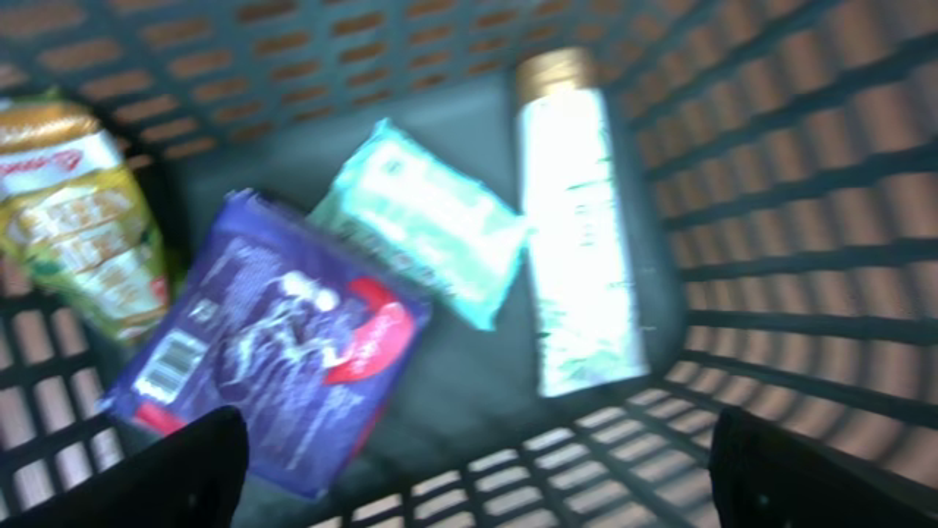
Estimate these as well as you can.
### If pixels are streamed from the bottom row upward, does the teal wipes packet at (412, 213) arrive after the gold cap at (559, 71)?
No

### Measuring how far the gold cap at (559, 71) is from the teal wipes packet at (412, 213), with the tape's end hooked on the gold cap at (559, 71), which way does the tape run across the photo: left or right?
Left

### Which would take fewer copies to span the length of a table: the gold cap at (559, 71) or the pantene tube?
The pantene tube

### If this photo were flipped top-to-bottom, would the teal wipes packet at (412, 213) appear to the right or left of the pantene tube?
Left

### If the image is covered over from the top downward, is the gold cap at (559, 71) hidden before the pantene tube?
Yes

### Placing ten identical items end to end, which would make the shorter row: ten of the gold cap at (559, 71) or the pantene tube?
The gold cap

